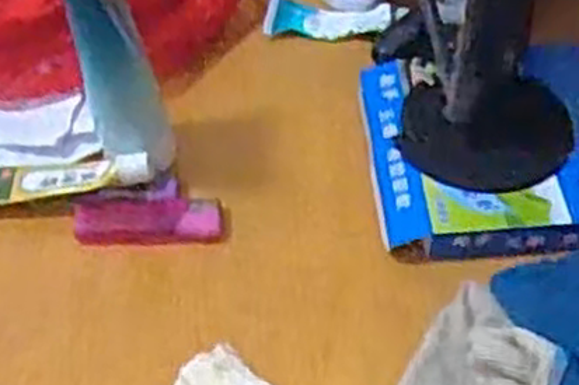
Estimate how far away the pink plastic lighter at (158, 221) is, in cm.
55.8
